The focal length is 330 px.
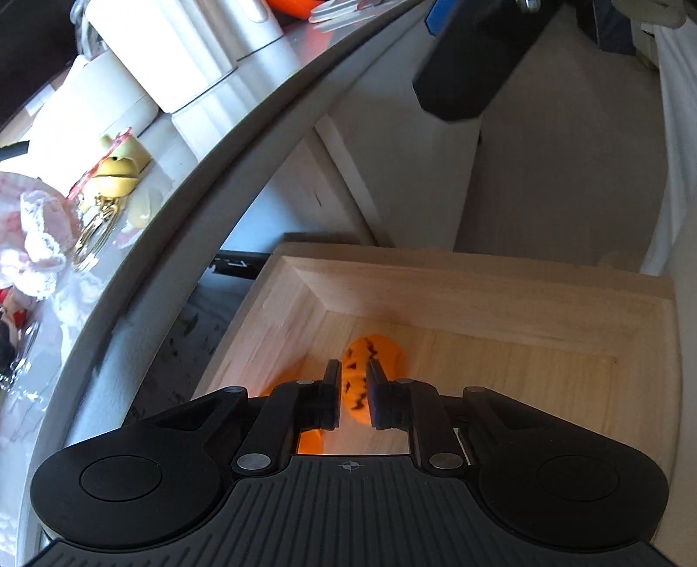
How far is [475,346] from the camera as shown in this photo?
18.6 centimetres

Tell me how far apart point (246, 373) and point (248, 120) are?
0.481 ft

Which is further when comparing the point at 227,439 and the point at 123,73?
the point at 123,73

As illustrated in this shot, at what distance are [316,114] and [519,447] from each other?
0.473 feet

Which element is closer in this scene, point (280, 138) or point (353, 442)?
point (280, 138)

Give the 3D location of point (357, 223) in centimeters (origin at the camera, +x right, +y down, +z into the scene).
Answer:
(0.8, -4.0, 19.7)

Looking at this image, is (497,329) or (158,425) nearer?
(158,425)

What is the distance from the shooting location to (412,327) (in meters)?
0.213

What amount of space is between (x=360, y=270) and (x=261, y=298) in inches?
2.53

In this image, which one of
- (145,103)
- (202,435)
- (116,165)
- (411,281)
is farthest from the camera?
(145,103)

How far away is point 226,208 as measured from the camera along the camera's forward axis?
10.0 centimetres

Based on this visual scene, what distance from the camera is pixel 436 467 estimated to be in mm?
58

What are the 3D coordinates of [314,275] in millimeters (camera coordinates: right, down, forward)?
(-20, -8, 212)

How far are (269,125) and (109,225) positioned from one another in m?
0.069

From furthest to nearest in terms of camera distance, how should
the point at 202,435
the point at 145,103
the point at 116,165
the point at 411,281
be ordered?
1. the point at 145,103
2. the point at 411,281
3. the point at 116,165
4. the point at 202,435

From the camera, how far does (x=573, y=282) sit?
0.118m

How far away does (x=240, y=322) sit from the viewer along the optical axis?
0.622 ft

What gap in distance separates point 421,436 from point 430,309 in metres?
0.124

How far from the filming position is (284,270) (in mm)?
209

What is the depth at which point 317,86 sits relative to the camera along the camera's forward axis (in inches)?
5.15

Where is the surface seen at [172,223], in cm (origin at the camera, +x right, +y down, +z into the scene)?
(-4.9, -1.8, 8.3)

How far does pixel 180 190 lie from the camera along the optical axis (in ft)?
0.273
